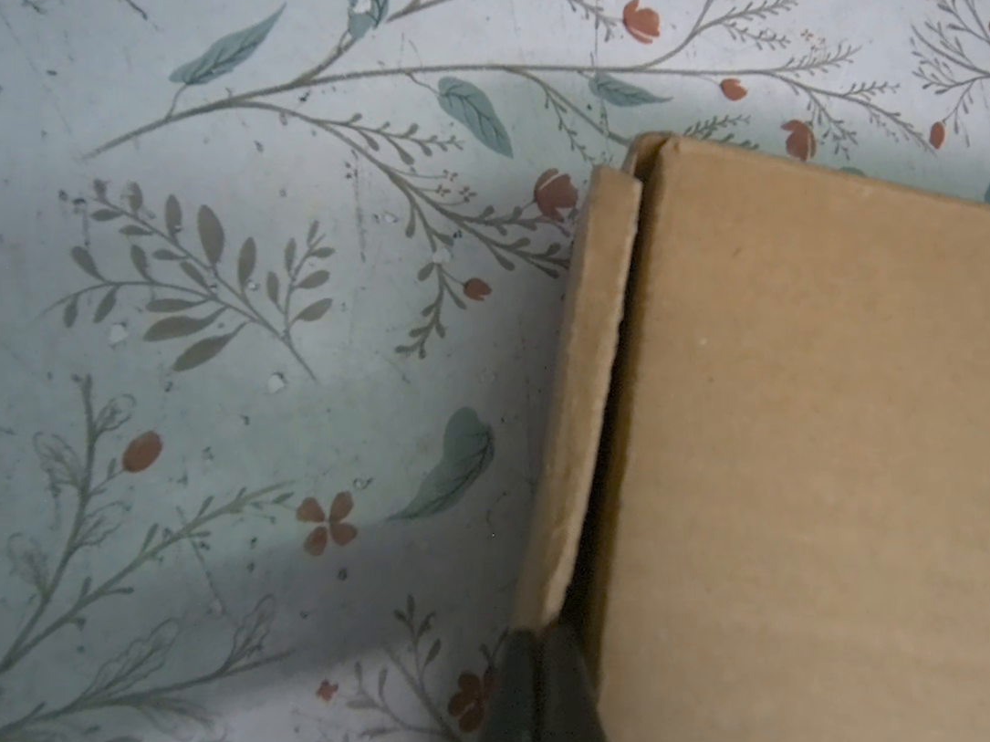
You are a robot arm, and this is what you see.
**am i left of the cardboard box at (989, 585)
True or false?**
true

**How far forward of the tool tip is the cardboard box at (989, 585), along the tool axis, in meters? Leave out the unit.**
0.017

